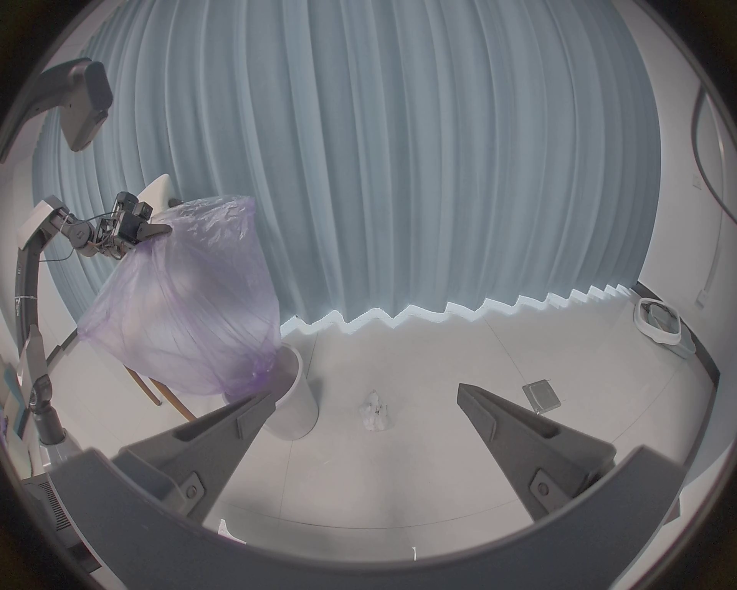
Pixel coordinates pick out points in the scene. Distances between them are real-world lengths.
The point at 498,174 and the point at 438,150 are 23.7 cm apart.
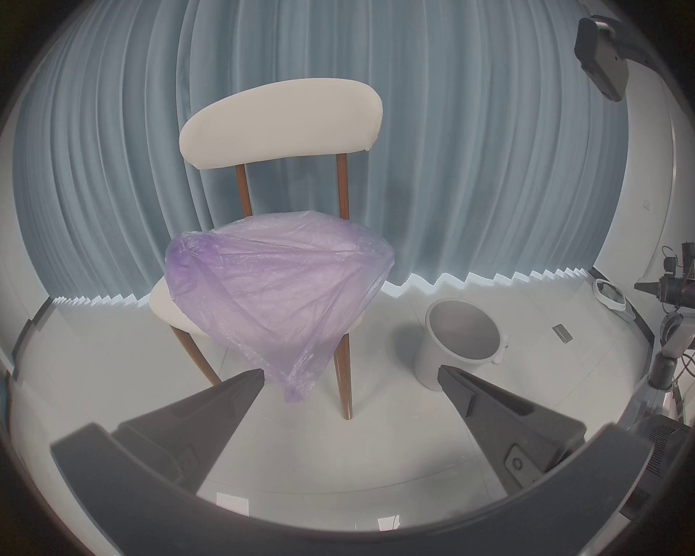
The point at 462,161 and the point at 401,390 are 84.4 cm apart.
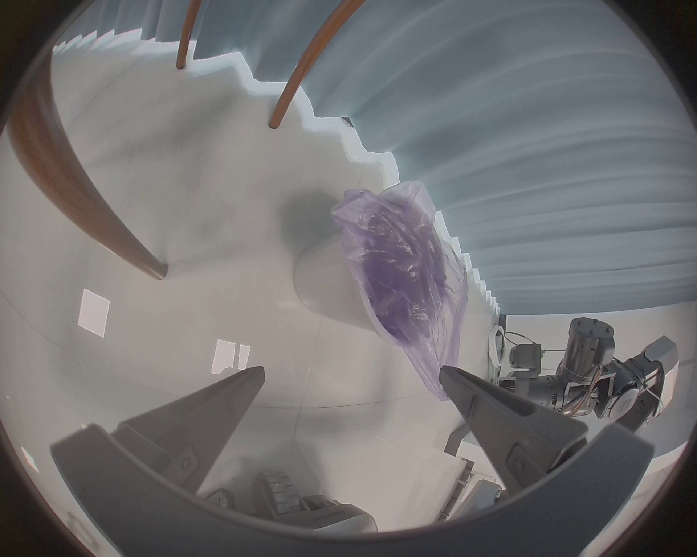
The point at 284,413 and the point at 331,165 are 66.4 cm apart.
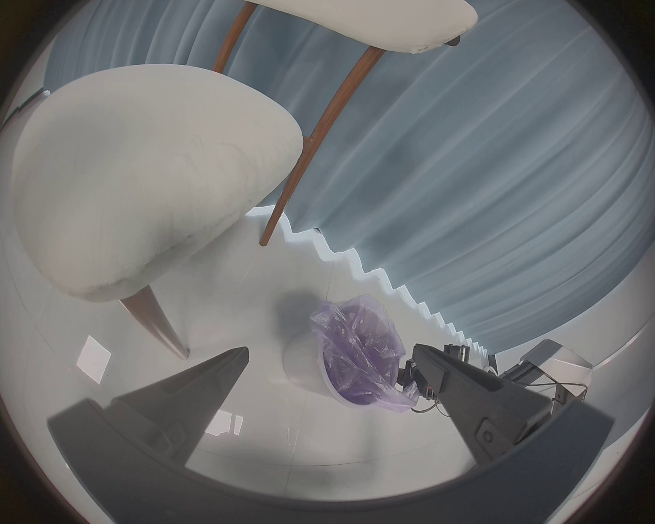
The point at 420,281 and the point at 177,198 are 103.1 cm apart.
